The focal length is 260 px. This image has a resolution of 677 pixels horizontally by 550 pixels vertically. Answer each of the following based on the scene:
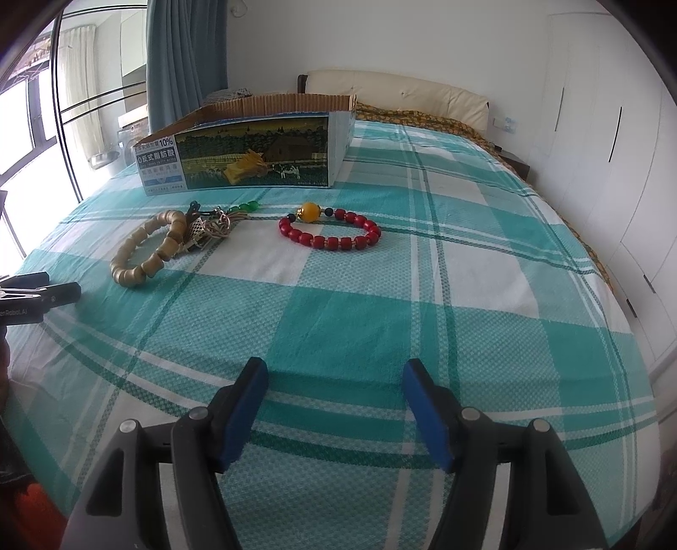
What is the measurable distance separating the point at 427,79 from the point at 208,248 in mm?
2494

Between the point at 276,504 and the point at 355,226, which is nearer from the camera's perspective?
the point at 276,504

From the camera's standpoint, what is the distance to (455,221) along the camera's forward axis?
225mm

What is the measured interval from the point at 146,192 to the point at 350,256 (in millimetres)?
318

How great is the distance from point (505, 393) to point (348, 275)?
0.120 m

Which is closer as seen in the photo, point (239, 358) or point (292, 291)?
point (239, 358)

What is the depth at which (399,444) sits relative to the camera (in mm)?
96

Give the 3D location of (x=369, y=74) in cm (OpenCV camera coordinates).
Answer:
(29.9, -184.1, 160.7)

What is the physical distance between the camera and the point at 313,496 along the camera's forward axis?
0.264 ft

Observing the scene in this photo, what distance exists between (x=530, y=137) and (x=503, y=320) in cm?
294.8

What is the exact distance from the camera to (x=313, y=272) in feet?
0.561

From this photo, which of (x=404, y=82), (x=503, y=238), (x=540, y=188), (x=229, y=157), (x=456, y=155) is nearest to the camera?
(x=503, y=238)

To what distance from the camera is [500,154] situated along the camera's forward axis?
5.670 ft

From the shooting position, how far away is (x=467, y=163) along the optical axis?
376 mm

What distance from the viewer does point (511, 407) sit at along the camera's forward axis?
0.102 meters

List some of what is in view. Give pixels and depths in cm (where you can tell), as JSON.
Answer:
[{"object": "open printed cardboard box", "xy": [253, 148], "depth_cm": 23.4}, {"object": "yellow bead", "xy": [309, 212], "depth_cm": 20.8}, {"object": "wooden bead bracelet", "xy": [148, 250]}]

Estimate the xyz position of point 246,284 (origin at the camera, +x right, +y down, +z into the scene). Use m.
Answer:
(-0.057, -0.006, 0.163)

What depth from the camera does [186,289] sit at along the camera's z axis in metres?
0.158
